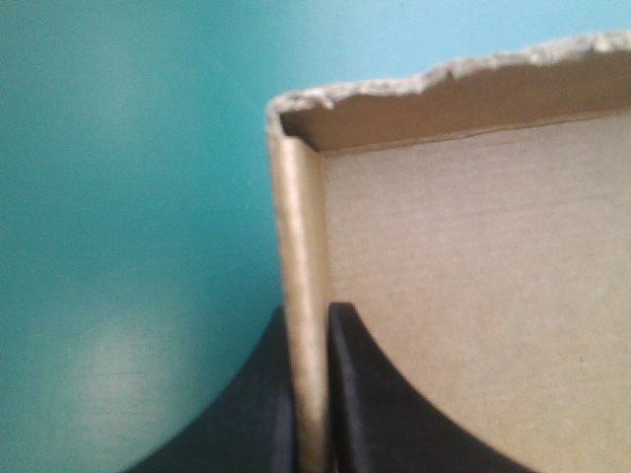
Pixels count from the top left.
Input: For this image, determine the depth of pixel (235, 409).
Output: 74 millimeters.
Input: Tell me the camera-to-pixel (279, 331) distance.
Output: 101 millimeters.
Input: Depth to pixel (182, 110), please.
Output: 287 millimeters.
